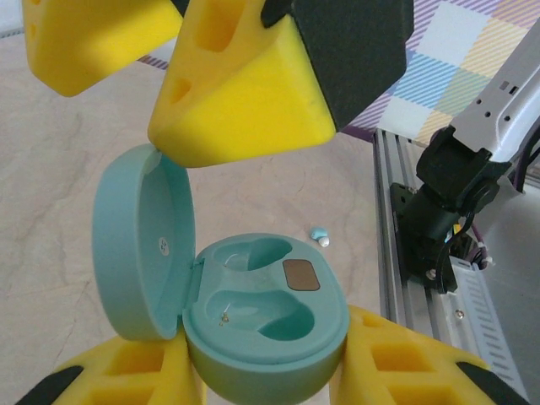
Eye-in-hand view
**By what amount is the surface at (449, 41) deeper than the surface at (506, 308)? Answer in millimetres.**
194

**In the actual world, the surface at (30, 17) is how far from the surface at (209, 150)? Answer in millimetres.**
87

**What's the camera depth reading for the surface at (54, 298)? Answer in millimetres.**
276

